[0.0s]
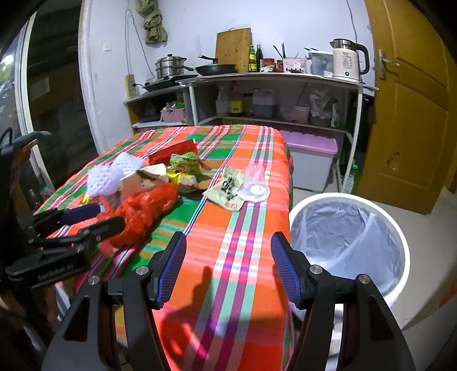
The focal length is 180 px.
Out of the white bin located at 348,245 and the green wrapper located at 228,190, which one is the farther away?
The white bin.
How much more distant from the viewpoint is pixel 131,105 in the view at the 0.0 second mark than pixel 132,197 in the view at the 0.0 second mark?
1079 millimetres.
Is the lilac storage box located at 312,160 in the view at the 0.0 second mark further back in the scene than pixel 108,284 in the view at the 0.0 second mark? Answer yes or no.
Yes.
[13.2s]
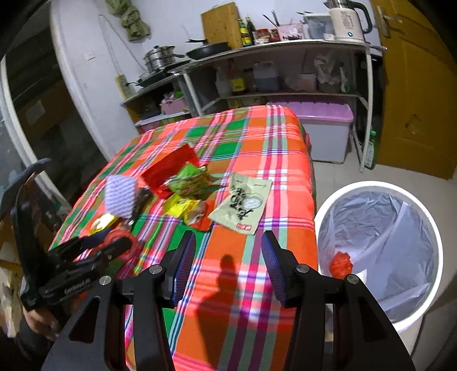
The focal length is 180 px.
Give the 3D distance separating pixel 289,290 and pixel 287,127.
336 millimetres.
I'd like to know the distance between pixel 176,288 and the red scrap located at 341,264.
369 millimetres.
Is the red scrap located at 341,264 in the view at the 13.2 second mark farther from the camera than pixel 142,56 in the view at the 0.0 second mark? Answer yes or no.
No.
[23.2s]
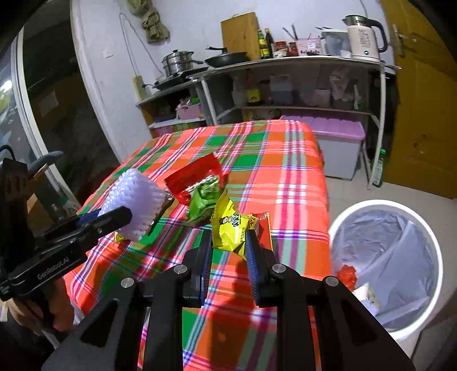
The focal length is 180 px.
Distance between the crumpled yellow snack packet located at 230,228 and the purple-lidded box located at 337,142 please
934 millimetres.
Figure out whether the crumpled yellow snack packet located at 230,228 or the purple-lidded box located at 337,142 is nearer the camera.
The crumpled yellow snack packet.
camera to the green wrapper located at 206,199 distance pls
229 millimetres.
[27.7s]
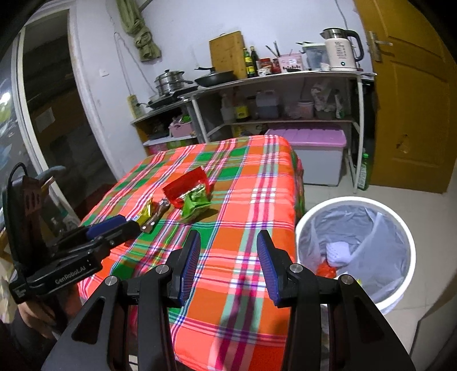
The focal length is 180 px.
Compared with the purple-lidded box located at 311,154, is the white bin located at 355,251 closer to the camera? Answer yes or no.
Yes.
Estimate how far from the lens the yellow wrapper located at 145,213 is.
341 millimetres.
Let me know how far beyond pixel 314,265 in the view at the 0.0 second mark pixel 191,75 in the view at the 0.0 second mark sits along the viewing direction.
1090 millimetres.
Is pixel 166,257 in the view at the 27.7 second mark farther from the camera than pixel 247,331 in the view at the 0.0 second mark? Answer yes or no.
Yes.
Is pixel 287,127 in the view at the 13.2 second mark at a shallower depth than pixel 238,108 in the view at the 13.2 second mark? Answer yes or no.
Yes.
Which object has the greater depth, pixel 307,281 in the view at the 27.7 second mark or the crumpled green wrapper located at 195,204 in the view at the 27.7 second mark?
The crumpled green wrapper located at 195,204 in the view at the 27.7 second mark.
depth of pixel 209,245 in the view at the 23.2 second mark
101 millimetres.
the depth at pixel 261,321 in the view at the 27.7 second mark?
147 millimetres.
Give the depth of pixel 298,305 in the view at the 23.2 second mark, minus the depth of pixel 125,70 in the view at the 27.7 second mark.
-1095 millimetres.
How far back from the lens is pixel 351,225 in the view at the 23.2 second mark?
256 millimetres.
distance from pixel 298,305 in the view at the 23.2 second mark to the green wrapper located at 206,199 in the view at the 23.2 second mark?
187 millimetres.
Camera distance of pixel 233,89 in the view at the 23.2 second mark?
1209 millimetres.
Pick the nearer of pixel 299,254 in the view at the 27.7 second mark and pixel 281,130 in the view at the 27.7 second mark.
Pixel 299,254 in the view at the 27.7 second mark.
